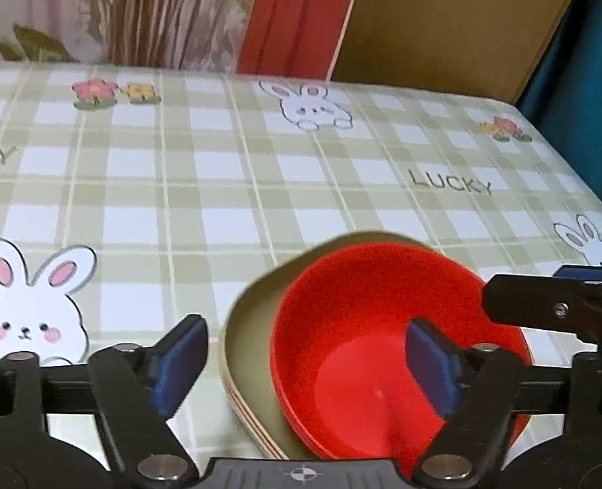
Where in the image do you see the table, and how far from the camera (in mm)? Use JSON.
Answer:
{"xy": [184, 175], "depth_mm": 334}

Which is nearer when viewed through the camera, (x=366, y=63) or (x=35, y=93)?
(x=35, y=93)

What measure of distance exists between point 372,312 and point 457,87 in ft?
1.629

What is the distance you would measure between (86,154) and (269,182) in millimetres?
137

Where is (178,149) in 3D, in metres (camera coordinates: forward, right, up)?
(0.351, -0.092, 0.071)

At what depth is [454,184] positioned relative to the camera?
419 millimetres

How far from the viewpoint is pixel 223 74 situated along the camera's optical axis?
18.07 inches

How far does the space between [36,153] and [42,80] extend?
10.7 cm

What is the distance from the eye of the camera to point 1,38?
393 mm

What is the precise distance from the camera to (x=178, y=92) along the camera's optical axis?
40.7cm

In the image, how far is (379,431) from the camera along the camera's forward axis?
208 millimetres

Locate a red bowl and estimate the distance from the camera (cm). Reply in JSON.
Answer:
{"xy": [365, 355], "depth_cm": 22.8}

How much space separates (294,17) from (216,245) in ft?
0.953

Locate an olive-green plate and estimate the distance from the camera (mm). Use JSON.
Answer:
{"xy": [248, 348], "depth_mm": 215}

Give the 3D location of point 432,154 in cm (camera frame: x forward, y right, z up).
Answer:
(44.4, 12.6, 8.5)

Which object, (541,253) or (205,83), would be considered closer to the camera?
(541,253)

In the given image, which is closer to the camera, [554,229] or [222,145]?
[222,145]

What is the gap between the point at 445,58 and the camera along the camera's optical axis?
58.4cm

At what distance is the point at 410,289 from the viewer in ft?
0.723

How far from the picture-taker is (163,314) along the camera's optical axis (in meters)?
0.256
